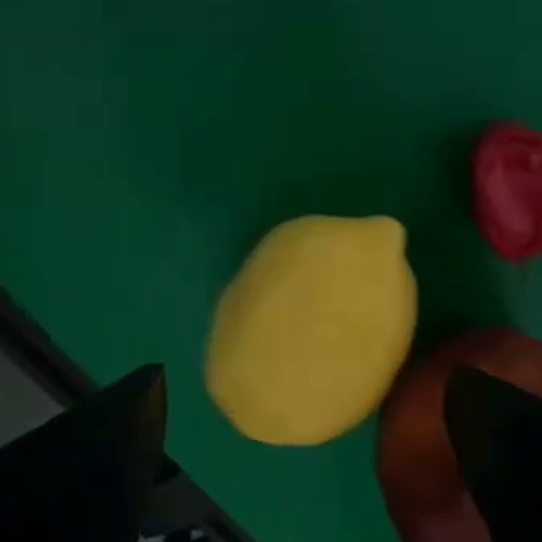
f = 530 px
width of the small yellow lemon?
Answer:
0.052 m
